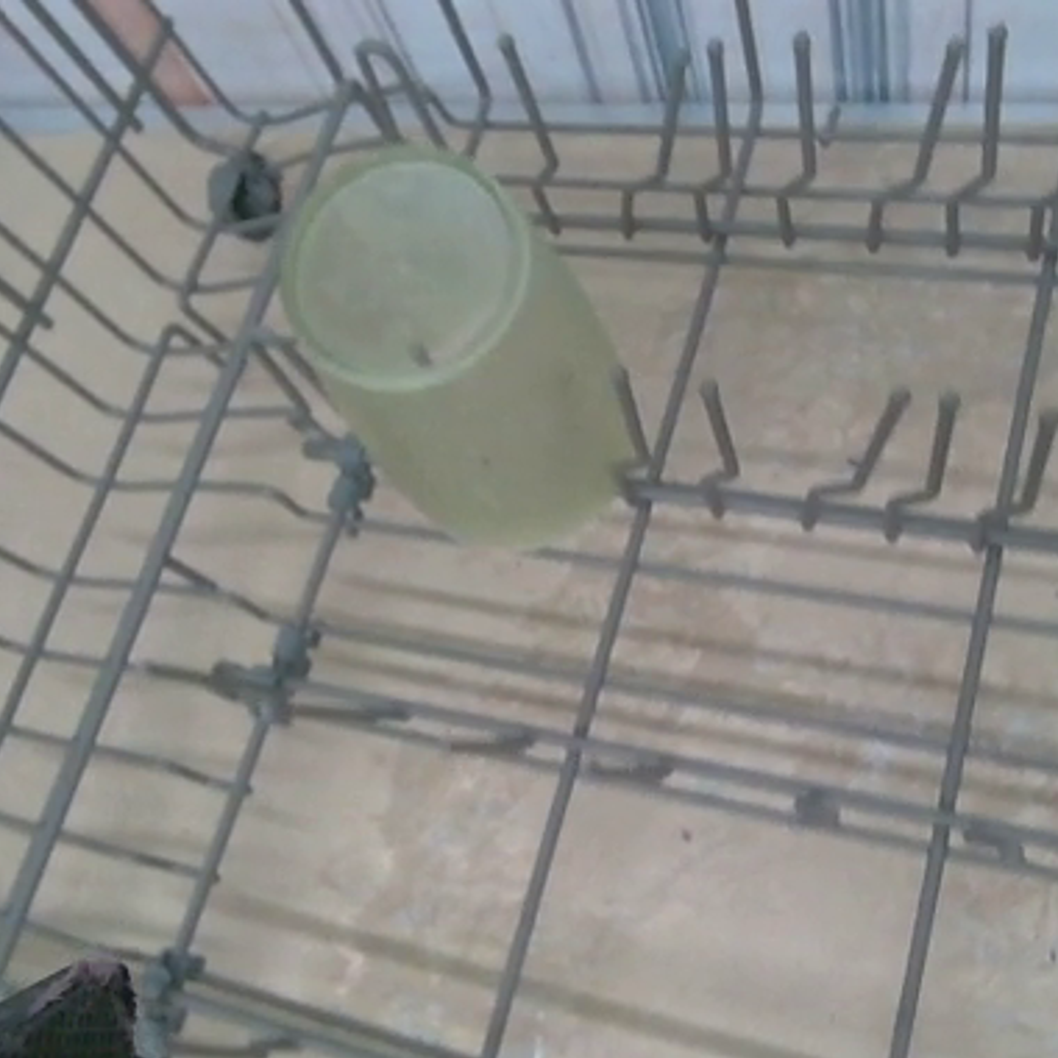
I'm about to grab the yellow-green cup at pixel (444, 341). How wide is it (mm)? -> 64
Please report the distance between the lens and the dish rack at pixel (987, 538). (in mm) -> 335
Work out how far the yellow-green cup at pixel (444, 341) is from the dish rack at pixel (987, 538). (in mm) -> 179
What's the distance to the yellow-green cup at pixel (444, 341) from the camera position (mm)? -> 241
